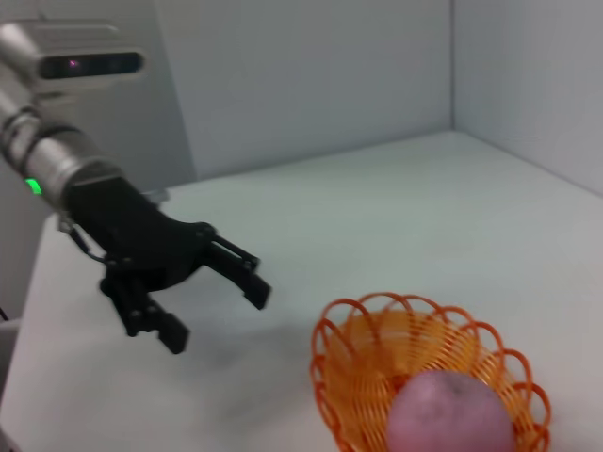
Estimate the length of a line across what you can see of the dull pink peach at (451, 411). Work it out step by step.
Physical span ≈ 5.9 cm
Edges: (390, 411), (506, 411)
Apparent span = 506 − 390 = 116 px
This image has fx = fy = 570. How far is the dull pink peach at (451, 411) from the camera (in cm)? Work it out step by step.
Distance = focal length × physical span / apparent span = 570 × 5.9 / 116 = 29.0 cm
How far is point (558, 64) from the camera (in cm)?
64.3
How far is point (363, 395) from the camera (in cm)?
36.9
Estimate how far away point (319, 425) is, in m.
0.369
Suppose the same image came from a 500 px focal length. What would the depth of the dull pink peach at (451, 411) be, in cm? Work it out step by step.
Distance = focal length × physical span / apparent span = 500 × 5.9 / 116 = 25.4 cm
